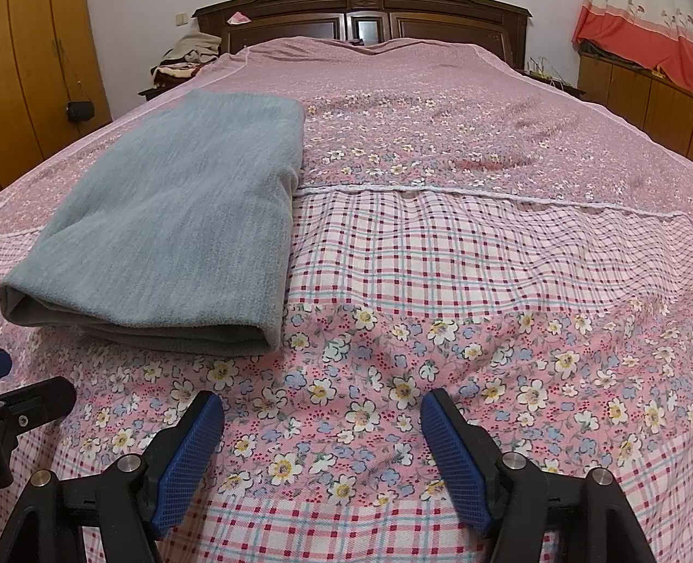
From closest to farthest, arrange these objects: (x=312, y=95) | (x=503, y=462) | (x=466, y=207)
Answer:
(x=503, y=462)
(x=466, y=207)
(x=312, y=95)

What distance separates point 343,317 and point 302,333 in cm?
1.6

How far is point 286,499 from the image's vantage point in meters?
0.08

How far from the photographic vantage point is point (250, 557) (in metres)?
0.07

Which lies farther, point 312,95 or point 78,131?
point 78,131

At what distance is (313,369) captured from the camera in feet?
0.35

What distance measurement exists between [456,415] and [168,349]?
0.331 ft

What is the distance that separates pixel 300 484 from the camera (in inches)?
3.25

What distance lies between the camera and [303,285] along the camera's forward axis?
0.13 metres

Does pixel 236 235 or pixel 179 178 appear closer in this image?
pixel 236 235

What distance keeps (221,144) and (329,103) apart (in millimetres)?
205

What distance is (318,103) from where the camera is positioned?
12.50 inches

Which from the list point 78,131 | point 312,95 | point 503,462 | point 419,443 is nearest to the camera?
point 503,462

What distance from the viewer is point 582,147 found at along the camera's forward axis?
10.56 inches

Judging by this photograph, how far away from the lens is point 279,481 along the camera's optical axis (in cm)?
8.3

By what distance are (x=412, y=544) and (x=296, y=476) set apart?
0.128 feet

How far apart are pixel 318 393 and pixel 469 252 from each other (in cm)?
8.9

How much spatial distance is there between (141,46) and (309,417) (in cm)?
268.5

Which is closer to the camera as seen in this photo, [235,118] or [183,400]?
[183,400]

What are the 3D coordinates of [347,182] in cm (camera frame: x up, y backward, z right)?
(5.8, -19.1, 0.1)

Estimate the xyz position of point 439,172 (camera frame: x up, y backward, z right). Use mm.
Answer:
(70, -201, 60)

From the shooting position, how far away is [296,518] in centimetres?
7.4

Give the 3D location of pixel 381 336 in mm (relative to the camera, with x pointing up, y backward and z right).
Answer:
(-18, -112, 12)
